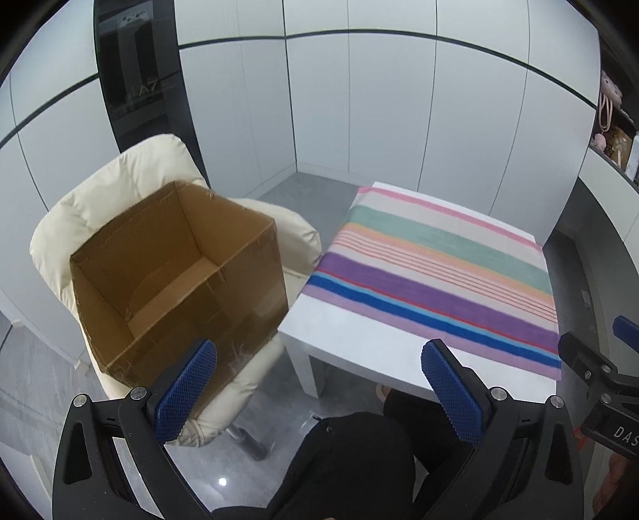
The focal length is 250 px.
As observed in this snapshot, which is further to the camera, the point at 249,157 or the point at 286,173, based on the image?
the point at 286,173

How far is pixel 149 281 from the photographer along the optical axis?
1.493 ft

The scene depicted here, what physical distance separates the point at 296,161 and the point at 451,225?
1.41m

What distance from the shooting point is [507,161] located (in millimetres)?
890

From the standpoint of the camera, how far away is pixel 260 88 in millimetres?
1083

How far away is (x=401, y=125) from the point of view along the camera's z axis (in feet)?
3.65

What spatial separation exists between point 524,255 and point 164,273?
89.6 centimetres

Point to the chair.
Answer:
(100, 188)

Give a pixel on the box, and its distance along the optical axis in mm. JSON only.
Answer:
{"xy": [176, 276], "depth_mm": 510}

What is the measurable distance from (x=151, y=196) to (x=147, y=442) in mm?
478

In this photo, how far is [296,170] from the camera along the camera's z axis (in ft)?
5.67

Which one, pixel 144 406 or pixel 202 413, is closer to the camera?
pixel 144 406

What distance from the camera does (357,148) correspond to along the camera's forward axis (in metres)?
1.36

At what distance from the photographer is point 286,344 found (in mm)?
418

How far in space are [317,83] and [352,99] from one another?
0.24 meters

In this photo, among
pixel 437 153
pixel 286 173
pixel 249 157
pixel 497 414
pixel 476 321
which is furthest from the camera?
pixel 286 173

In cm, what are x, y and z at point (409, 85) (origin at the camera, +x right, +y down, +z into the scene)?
(46.7, -93.7, 92.5)

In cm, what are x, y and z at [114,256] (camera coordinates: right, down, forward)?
(-39.9, -2.7, 35.9)

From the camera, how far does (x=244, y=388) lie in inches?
14.88
